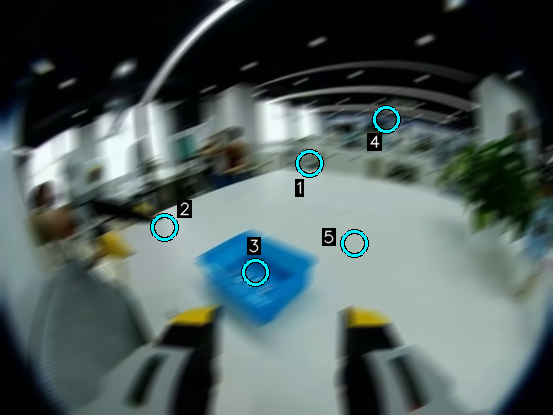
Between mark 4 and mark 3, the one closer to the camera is mark 3.
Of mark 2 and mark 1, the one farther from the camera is mark 1.
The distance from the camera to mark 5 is 0.40 m.
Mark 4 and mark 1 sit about 4.23 m from each other.
